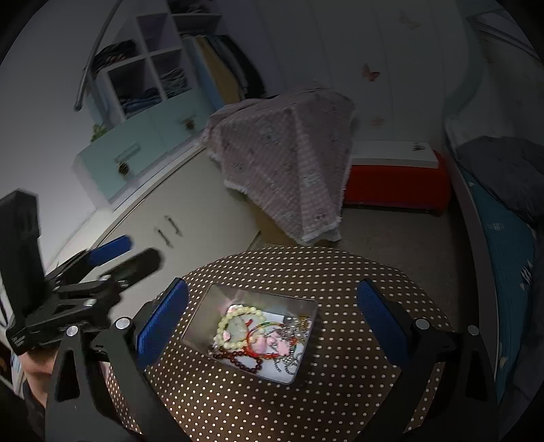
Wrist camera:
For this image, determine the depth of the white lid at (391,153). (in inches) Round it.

43

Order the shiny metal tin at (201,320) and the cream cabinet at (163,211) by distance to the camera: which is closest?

shiny metal tin

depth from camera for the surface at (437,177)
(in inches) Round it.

36

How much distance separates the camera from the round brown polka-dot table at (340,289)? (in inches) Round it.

11

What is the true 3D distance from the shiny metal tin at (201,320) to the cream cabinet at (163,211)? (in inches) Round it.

26

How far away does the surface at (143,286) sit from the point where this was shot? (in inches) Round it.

28

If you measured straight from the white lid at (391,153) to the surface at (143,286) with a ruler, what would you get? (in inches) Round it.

58

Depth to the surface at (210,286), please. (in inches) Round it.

10

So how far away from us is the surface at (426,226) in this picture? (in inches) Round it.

42

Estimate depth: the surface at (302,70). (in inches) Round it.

45

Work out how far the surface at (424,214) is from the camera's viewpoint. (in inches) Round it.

45

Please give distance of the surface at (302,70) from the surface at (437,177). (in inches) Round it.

43

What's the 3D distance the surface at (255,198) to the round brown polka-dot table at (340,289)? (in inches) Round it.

35

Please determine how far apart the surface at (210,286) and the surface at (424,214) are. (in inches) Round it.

56

